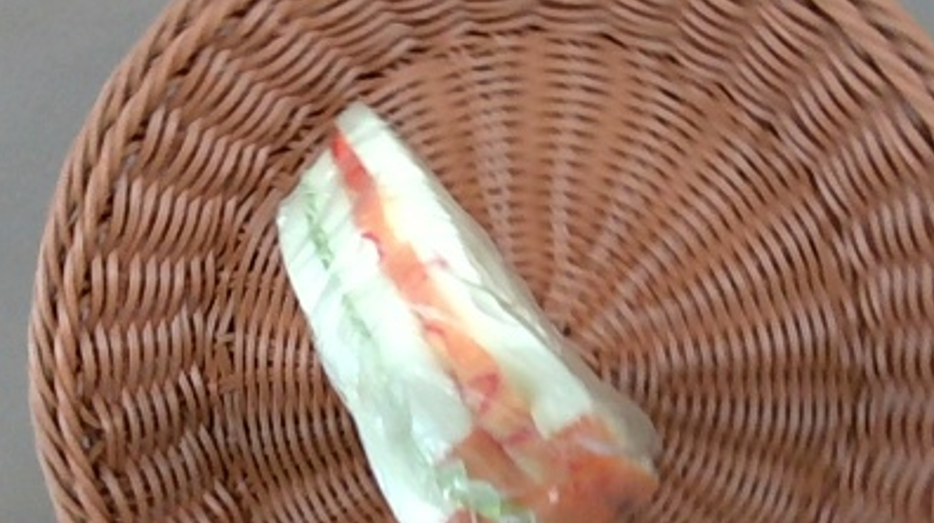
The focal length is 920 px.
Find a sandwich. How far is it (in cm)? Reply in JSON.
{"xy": [454, 363], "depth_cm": 20.3}
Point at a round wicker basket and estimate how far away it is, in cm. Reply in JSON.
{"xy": [161, 163], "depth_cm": 26.9}
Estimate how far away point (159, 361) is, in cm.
29.6
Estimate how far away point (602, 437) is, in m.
0.20
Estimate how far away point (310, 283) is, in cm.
25.3
